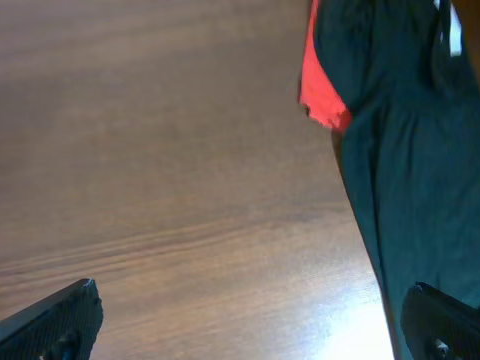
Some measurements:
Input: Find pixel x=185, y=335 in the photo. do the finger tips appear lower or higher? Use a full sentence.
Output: In the photo, the finger tips appear higher than pixel x=185, y=335.
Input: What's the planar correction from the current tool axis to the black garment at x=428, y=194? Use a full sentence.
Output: The sideways and vertical offset from the gripper's axis to the black garment at x=428, y=194 is 0.24 meters to the right and 0.13 meters down.
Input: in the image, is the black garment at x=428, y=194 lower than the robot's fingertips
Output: No.
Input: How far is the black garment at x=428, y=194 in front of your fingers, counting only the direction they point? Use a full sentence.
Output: Along the tool axis, the black garment at x=428, y=194 sits beyond the tool tip by 0.32 meters.
